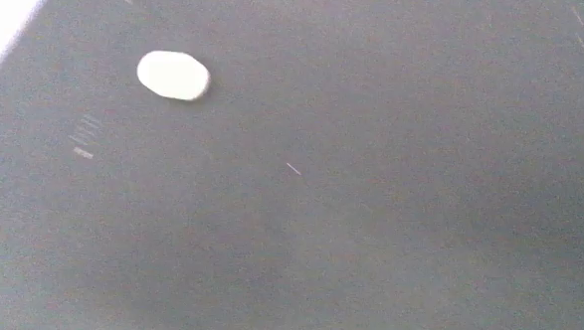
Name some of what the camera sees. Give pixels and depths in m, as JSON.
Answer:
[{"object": "white case", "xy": [173, 76], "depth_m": 0.447}]

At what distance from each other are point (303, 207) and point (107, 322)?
0.187m

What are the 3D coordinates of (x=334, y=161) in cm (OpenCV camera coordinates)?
(3.4, -0.3, 33.8)

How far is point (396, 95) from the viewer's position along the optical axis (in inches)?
13.45

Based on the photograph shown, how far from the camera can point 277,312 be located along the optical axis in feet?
1.002

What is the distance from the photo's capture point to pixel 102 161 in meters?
0.440

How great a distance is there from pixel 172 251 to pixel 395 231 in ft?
0.602

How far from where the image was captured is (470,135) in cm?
30.4

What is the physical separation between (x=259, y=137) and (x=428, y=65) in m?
0.154

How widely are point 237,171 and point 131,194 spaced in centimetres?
11.0

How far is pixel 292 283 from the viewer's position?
309 millimetres

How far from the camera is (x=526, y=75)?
307 millimetres

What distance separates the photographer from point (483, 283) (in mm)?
262

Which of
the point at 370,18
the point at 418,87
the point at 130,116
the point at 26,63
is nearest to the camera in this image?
the point at 418,87

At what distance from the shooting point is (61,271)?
39.9cm

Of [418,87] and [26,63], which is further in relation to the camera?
[26,63]

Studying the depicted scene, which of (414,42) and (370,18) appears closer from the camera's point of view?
(414,42)

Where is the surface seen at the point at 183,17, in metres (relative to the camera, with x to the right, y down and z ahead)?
(-0.123, -0.169, 0.492)
